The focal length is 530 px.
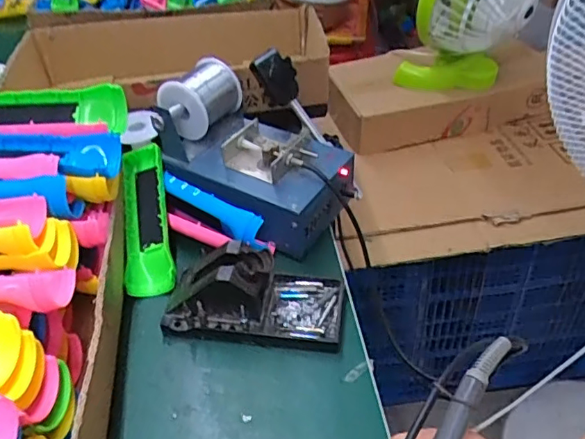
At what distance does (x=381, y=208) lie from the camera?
38.53 inches

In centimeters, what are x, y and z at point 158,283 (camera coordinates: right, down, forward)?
(-13.1, 6.2, 52.3)

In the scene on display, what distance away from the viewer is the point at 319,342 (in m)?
0.461

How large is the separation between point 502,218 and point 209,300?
0.534m

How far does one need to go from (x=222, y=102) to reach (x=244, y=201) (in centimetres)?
12.9

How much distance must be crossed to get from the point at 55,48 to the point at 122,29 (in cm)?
10.6

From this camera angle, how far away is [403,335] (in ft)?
3.391

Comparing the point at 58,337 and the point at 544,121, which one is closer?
the point at 58,337

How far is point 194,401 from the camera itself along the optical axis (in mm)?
437

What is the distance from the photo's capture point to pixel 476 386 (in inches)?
11.67

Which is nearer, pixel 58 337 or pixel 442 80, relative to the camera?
pixel 58 337

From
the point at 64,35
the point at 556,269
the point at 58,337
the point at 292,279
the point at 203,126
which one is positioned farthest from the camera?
the point at 556,269

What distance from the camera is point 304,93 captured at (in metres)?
0.712

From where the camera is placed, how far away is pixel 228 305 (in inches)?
18.41

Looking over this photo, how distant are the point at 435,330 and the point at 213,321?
0.669m

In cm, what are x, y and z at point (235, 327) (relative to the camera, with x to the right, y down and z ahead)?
(-5.1, 9.6, 47.6)

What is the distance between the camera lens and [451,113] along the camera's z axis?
3.150 ft

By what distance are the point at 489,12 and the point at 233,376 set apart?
66.8 centimetres

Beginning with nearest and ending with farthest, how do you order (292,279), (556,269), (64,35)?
1. (292,279)
2. (64,35)
3. (556,269)

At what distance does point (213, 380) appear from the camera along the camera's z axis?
1.487ft

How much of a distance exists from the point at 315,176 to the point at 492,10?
1.567 feet

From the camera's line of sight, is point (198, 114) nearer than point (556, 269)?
Yes

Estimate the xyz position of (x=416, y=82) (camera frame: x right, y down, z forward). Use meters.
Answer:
(0.235, -0.260, 1.011)
